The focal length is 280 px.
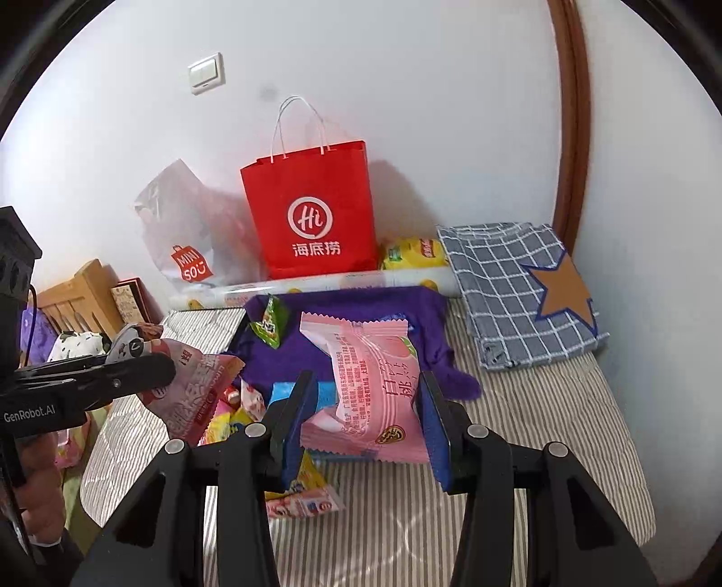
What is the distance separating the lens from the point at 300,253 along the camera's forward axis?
1.747ft

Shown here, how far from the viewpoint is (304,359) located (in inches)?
16.70

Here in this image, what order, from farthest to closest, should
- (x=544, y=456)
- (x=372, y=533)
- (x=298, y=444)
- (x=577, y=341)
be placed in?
1. (x=577, y=341)
2. (x=372, y=533)
3. (x=298, y=444)
4. (x=544, y=456)

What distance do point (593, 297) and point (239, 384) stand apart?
720mm

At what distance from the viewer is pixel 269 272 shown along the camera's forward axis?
606 mm

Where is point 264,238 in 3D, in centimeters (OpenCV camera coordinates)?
(-20.4, -13.6, 51.3)

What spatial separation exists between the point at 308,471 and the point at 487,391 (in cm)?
25.6

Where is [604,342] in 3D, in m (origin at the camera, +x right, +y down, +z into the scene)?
(0.423, 0.063, 0.358)

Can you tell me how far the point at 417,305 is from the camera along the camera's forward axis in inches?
18.47

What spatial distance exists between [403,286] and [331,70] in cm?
45.8

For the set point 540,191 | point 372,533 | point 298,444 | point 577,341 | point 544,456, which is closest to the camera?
point 544,456

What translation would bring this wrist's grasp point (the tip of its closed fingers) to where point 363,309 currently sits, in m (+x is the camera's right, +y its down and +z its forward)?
(-0.007, -0.034, 0.366)

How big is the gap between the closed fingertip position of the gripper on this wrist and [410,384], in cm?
3.0

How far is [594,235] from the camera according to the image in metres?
0.45

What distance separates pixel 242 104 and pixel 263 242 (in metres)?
0.32

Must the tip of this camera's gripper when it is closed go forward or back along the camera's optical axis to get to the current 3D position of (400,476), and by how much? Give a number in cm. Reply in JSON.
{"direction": "forward", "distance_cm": 14.5}

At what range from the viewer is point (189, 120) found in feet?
1.42

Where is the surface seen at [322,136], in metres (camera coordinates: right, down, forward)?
(-0.090, -0.349, 0.485)

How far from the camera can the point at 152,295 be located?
2.472 feet

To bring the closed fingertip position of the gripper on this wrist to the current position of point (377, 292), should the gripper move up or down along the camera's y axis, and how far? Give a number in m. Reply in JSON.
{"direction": "up", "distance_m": 0.063}

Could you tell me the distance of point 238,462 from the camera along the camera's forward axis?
0.06 metres

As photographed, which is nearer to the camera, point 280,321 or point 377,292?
point 280,321

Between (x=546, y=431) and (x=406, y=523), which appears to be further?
(x=546, y=431)

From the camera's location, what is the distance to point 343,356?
0.371 feet

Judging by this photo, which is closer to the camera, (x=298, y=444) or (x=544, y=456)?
(x=544, y=456)

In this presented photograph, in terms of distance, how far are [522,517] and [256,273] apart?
2.083ft

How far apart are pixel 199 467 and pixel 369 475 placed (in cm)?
26.8
